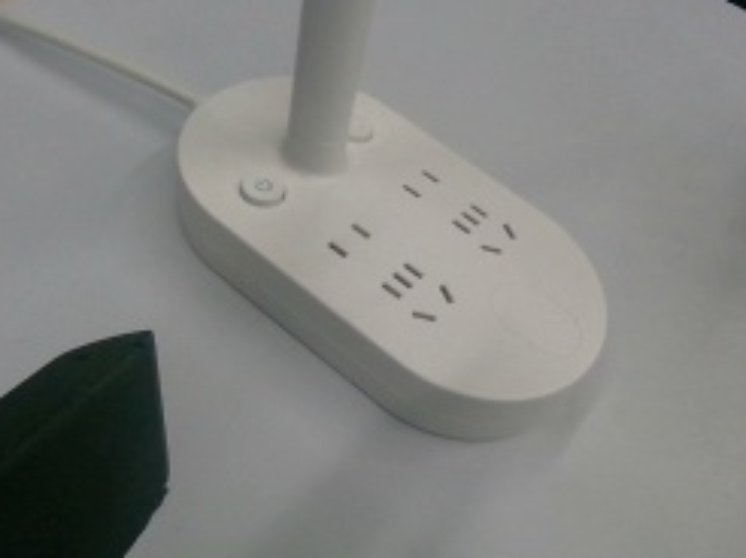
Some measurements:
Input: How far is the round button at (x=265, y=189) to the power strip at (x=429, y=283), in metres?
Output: It comes to 0.068 metres.
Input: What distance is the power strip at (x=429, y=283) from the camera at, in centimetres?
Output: 22.9 centimetres from the camera.
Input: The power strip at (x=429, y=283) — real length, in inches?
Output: It's about 6.8 inches long.
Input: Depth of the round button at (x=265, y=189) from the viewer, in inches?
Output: Depth: 9.2 inches.
